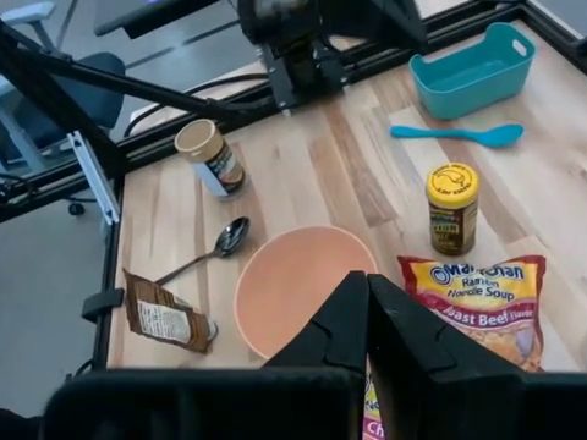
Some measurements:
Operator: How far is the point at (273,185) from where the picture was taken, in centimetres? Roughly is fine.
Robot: 59 cm
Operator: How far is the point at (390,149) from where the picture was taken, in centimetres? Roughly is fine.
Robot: 56 cm
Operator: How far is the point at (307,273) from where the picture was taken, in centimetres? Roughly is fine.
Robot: 46 cm
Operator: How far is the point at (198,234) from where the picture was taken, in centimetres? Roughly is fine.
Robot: 59 cm
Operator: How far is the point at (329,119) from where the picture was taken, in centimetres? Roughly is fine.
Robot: 63 cm
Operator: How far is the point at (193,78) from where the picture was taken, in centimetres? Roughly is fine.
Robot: 244 cm
